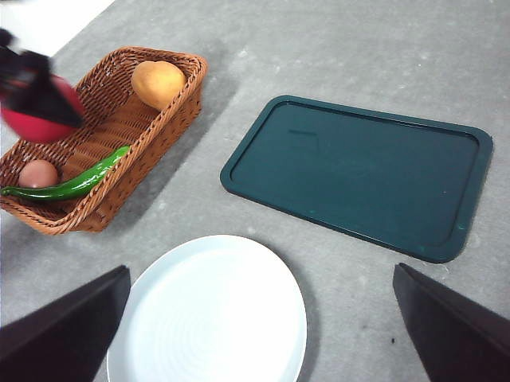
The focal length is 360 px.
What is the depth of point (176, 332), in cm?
33.8
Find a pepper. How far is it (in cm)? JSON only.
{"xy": [72, 185], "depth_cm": 44.0}
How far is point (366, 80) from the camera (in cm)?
47.3
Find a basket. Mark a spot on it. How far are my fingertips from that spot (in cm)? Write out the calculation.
Where the fingertips would meet: pixel (264, 276), depth ~ 12.3 cm
Basket: pixel (171, 107), depth ~ 44.0 cm
Forward = object depth - fingertip depth = 44.0 - 12.3 = 31.7 cm
Right of the fingertips ~ -11.1 cm
Down from the fingertips ~ -13.0 cm
Total distance = sqrt(forward**2 + right**2 + down**2) = sqrt(31.7**2 + (-11.1)**2 + (-13.0)**2) = 36.0 cm
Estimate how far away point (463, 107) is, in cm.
40.8
